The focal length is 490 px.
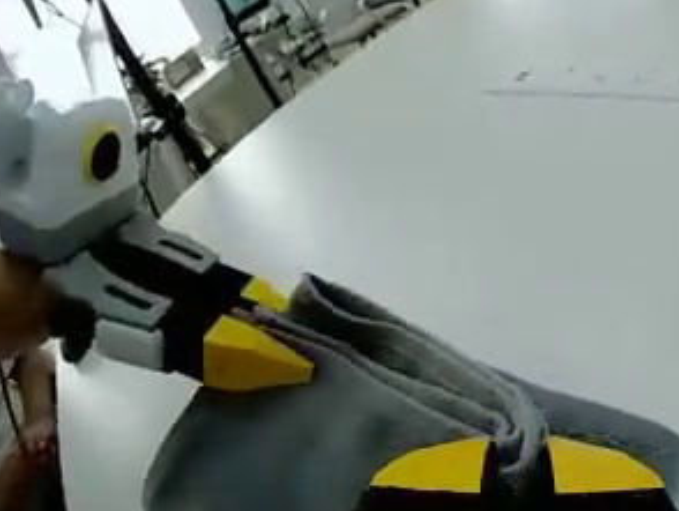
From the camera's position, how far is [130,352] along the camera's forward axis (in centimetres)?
19.8

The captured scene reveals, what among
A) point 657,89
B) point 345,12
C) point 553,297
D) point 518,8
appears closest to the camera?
point 553,297

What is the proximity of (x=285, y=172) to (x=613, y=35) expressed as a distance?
389 millimetres

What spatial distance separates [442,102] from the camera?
46.8 centimetres

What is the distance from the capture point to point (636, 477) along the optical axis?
7.5 centimetres

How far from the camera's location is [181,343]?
20.3 cm

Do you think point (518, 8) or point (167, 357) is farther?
point (518, 8)

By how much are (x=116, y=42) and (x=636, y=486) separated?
103.5cm

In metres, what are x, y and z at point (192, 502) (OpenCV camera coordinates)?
(-0.074, 0.107, 0.193)

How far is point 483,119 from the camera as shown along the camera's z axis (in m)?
0.398

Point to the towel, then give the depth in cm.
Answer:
(285, 470), 18.5 cm

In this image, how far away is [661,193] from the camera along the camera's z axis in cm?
22.5

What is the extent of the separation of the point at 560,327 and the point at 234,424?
0.159m

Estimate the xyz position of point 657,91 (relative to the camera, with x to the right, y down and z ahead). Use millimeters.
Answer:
(227, -123, 288)

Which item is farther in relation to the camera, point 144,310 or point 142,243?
point 142,243

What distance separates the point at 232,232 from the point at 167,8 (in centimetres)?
461.8

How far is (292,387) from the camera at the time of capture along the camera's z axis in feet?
0.675

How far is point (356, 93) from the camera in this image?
64.5 centimetres
